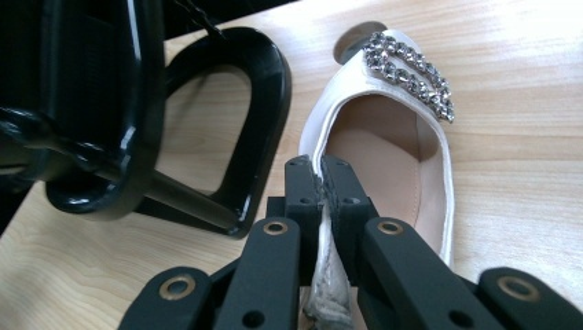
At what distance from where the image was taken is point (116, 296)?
27.9cm

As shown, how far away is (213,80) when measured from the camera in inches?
14.17

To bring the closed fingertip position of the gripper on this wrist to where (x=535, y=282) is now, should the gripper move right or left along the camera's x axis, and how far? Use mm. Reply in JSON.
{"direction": "right", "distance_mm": 37}

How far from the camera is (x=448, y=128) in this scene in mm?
188

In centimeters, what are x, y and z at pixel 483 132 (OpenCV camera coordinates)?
(11.4, -1.9, 17.6)

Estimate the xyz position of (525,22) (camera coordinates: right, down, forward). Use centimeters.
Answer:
(15.3, -9.2, 19.3)

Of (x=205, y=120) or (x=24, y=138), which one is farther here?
(x=205, y=120)

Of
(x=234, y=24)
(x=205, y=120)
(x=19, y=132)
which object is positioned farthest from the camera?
(x=234, y=24)

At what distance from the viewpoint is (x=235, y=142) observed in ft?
0.945

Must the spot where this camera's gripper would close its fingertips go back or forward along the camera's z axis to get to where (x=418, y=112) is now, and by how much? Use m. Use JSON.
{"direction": "forward", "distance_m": 0.025}

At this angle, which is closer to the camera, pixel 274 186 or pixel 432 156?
pixel 432 156

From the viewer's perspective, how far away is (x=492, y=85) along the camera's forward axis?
18.6 cm

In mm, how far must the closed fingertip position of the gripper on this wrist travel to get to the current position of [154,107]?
98

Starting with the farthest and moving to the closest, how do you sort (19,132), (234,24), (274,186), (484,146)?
(234,24)
(274,186)
(484,146)
(19,132)

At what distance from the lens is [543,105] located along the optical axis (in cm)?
16.7

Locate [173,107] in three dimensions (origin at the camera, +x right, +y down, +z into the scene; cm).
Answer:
(-14.9, -7.2, 38.1)

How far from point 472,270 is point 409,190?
0.050 meters

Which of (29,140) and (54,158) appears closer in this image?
(29,140)

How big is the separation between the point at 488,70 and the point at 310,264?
0.187 metres

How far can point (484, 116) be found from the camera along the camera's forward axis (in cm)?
18.0

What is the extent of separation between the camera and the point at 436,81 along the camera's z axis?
143 mm

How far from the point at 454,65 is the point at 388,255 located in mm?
192

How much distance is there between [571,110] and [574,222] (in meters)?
0.062

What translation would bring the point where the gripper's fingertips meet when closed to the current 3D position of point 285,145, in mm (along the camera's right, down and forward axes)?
(-13, -23, 141)

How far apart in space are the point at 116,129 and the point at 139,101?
0.023 m

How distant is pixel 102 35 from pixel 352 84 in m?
0.139

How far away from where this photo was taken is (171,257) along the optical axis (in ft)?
0.866
